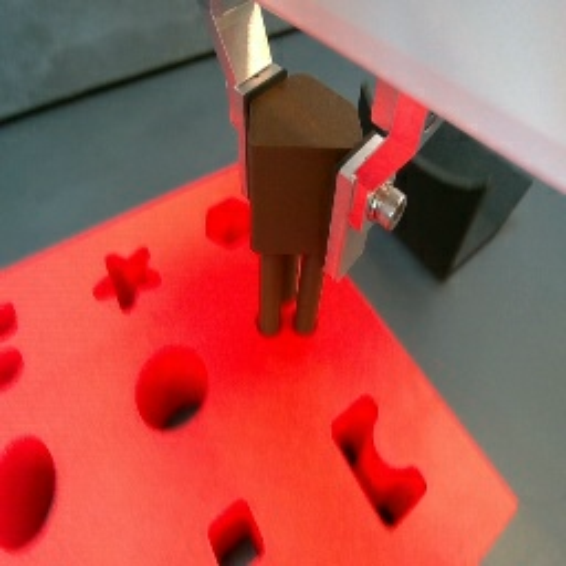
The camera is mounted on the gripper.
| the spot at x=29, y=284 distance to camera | 7.9 in |
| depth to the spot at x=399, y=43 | 2.8 in |
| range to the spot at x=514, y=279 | 11.2 in |
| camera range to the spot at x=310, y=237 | 5.3 in |
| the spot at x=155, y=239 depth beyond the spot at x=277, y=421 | 2.2 in |
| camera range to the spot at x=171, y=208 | 9.3 in |
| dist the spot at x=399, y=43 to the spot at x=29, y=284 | 8.5 in |
